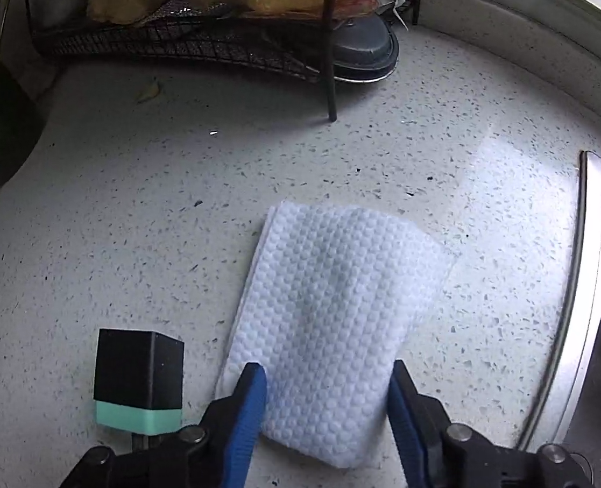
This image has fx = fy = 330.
Which one's nearer, the spot at pixel 165,322 or the speckled countertop at 107,221? spot at pixel 165,322
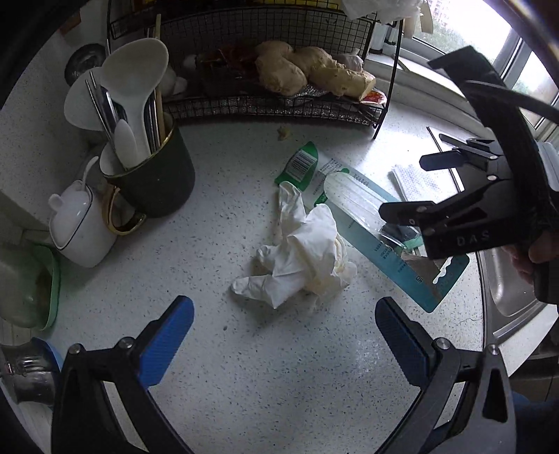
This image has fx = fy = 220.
Which one's nearer, the spot at pixel 383,363 or the spot at pixel 308,80? spot at pixel 383,363
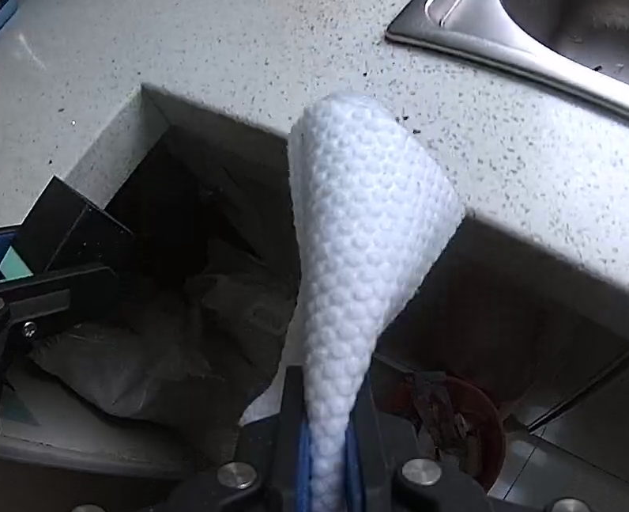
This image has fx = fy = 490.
Which one's nearer, the white embossed paper towel at 360,254 or the dark bag at 178,339? white embossed paper towel
